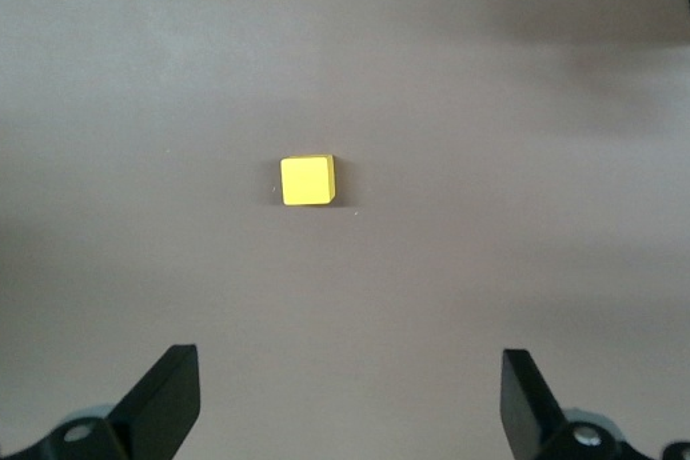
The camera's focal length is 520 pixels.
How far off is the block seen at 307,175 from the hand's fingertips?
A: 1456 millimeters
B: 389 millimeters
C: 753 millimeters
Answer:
B
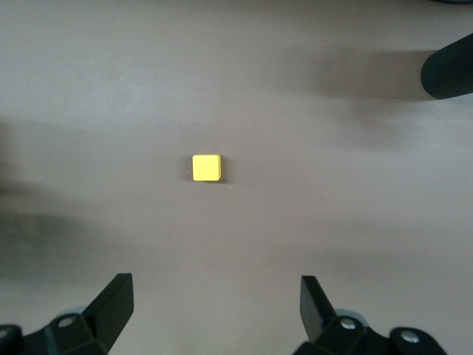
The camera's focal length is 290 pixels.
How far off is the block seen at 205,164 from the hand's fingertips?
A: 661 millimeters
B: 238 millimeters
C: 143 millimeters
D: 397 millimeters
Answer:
D
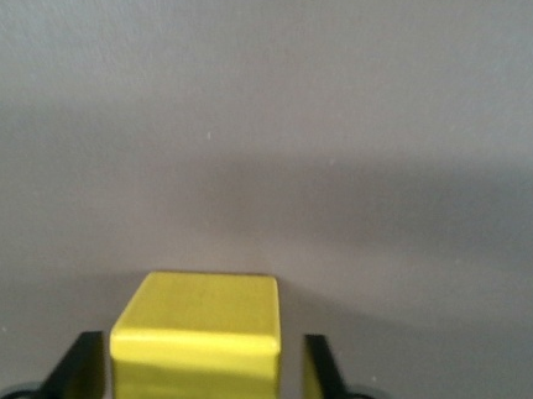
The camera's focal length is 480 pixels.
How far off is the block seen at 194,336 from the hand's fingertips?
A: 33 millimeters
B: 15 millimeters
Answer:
A
